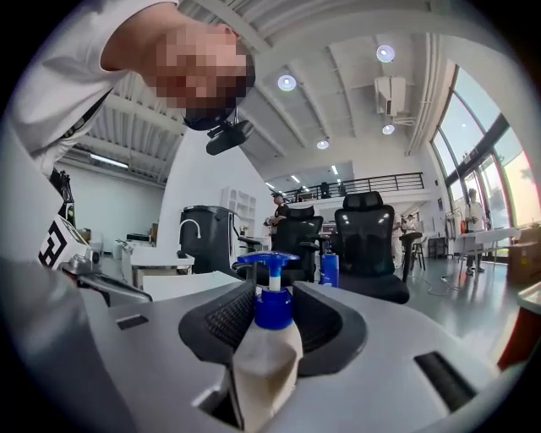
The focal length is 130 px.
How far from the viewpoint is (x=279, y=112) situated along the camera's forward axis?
4616 mm

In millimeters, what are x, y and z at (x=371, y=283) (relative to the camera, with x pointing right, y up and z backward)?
(578, -385, -590)

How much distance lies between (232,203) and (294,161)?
5.49 metres

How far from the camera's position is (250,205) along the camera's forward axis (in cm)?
349.9

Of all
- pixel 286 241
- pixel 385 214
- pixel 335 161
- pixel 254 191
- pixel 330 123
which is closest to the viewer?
pixel 385 214

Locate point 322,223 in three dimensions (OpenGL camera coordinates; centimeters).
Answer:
(49.2, -5.5, -121.9)

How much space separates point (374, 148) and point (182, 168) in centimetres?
732.2

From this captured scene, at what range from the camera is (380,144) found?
4.44m

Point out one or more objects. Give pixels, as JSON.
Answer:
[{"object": "bottle", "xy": [267, 359]}]

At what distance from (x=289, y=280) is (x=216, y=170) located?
9.710ft

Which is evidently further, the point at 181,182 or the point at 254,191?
the point at 254,191

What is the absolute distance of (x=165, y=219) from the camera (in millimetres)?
1343

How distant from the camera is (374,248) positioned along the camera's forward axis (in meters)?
0.84

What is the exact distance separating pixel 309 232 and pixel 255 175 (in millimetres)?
3302

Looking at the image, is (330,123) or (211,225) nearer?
(211,225)

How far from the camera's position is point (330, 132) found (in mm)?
5350

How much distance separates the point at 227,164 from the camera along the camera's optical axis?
3.09m

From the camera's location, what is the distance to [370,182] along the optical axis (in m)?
4.82
